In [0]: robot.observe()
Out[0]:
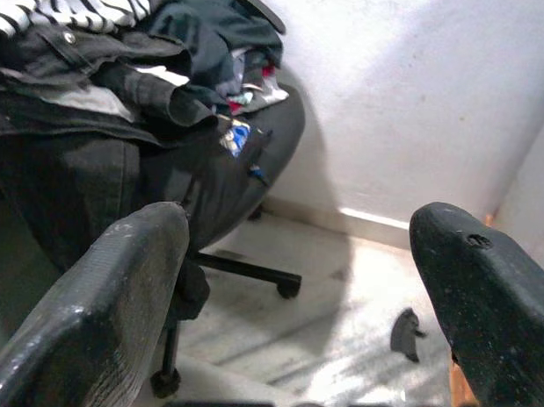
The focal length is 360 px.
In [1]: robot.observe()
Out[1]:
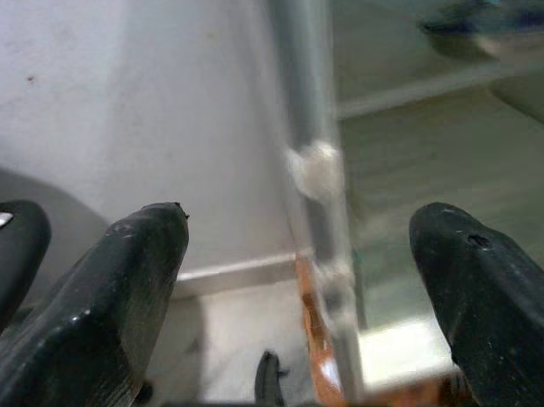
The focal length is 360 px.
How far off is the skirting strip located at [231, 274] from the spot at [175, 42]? Around 56.7 cm.
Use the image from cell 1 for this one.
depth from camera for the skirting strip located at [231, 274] Around 92.8 cm.
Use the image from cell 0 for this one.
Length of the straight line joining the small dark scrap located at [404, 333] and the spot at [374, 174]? Around 37.4 cm.
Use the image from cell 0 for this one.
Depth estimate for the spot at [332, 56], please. Around 73.1 cm.
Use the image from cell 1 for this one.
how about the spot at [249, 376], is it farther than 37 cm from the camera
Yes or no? Yes.
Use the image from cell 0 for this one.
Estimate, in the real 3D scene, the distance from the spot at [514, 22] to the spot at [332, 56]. Around 32.1 cm.
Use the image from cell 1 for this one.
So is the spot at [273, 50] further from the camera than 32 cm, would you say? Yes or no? No.
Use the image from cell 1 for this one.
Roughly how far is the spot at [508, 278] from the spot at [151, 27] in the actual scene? Around 63.5 cm.
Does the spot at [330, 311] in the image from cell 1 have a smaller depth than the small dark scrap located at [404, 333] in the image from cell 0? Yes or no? Yes.
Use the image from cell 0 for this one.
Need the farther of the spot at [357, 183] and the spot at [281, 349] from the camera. The spot at [357, 183].
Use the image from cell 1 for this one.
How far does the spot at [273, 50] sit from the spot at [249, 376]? Around 76.3 cm.
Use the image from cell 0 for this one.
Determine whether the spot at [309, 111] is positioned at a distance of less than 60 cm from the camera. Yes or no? No.
